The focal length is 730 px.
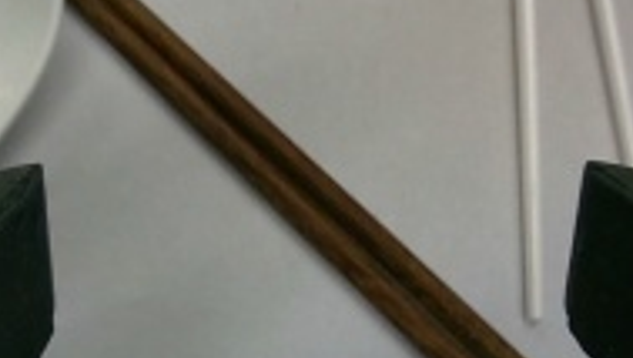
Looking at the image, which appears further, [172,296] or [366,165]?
[366,165]

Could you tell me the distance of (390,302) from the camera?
0.570 ft

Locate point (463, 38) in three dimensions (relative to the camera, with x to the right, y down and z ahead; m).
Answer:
(0.040, -0.039, 0.203)

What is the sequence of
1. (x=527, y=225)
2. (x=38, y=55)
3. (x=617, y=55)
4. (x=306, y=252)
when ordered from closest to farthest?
(x=38, y=55) < (x=306, y=252) < (x=527, y=225) < (x=617, y=55)

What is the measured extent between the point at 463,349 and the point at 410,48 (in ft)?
0.257

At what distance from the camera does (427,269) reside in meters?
0.179

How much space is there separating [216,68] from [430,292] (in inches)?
2.93

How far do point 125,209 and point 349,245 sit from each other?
0.053m

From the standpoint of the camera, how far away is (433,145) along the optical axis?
191 millimetres

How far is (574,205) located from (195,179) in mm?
105

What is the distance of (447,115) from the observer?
0.195m

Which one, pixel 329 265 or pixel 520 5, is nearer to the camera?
pixel 329 265

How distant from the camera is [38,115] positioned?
154 mm

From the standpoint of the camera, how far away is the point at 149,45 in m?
0.168

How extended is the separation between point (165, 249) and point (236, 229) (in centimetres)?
1.7

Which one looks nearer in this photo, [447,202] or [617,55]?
[447,202]

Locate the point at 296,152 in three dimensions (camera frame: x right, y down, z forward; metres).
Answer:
(-0.005, -0.006, 0.173)

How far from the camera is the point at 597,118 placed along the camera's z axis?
21.4 cm

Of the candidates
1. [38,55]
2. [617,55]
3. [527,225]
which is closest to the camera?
[38,55]

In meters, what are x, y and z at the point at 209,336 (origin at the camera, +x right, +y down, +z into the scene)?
(-0.023, 0.034, 0.157)

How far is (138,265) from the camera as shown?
0.155 metres

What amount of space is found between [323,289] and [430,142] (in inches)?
1.95

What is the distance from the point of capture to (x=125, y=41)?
0.164 metres
